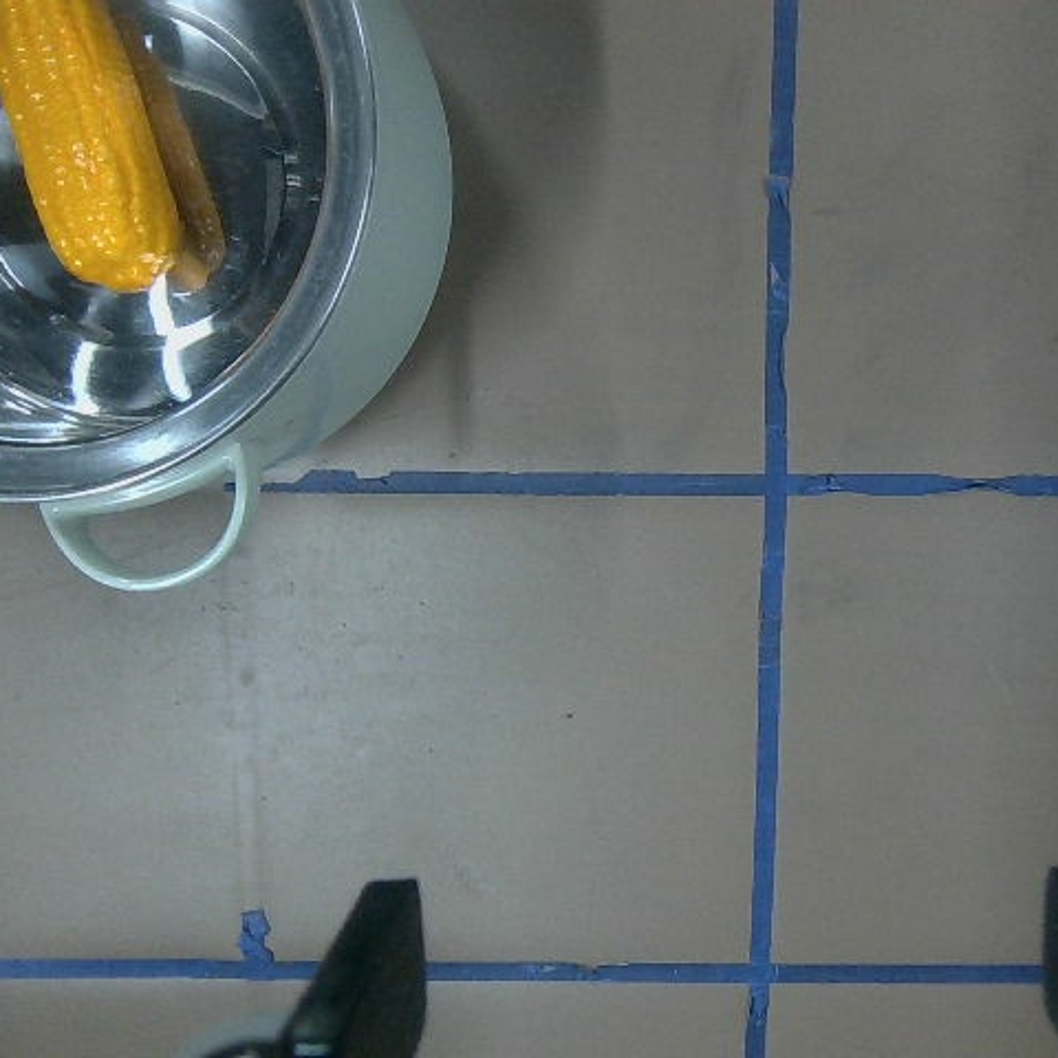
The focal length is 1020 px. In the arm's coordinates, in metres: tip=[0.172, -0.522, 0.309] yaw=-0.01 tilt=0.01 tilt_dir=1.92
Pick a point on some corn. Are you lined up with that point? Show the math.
Corn: at (69, 93)
Where the gripper would land: (683, 602)
Offset right in the image: about -0.215 m
Offset up in the image: about 0.200 m
Image right, in the arm's axes = (cos(yaw), sin(yaw)) = (cos(-0.01), sin(-0.01)) = (1.000, -0.010)
Image up, in the arm's axes = (-sin(yaw), cos(yaw)) = (0.010, 1.000)
Move = offset right * image right + offset up * image up = -0.215 * (1.000, -0.010) + 0.200 * (0.010, 1.000) = (-0.213, 0.202) m
New position = tip + move = (0.172, -0.522) + (-0.213, 0.202) = (-0.041, -0.320) m
Distance to move = sqrt((-0.213)^2 + 0.202^2) = 0.294 m
Lined up (within 0.02 m)? 0.294 >= 0.02, so no
